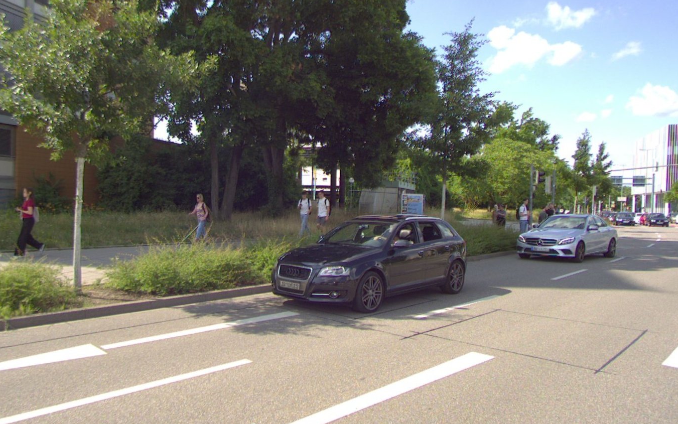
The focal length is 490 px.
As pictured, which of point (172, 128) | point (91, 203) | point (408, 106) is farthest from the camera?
point (91, 203)

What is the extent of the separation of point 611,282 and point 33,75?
11435 millimetres

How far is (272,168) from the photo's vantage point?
26714 millimetres

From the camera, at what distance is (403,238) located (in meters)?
8.90

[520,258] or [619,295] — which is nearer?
[619,295]

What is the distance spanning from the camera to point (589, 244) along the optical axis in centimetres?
1632

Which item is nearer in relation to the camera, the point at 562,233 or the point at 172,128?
the point at 562,233

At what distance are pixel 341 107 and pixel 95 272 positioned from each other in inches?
480

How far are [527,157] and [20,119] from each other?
162ft

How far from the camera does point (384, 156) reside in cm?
2246

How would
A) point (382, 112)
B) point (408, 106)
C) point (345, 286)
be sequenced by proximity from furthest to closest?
1. point (382, 112)
2. point (408, 106)
3. point (345, 286)

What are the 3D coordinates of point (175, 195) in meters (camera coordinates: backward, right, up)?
(-29.38, -10.02, 0.97)

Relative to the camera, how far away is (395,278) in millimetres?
8005

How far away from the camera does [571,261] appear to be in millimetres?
15631

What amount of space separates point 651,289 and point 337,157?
48.8ft

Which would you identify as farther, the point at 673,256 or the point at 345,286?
the point at 673,256

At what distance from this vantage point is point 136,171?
2526 cm

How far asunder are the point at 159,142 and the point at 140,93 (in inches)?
975

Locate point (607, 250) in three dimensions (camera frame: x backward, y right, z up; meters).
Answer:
(-17.78, 8.87, -1.24)

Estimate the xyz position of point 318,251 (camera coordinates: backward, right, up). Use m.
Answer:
(-7.72, -0.33, -0.59)

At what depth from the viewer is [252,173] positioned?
30014 millimetres

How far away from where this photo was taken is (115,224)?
17658mm

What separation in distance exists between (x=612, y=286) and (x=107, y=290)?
9.68m
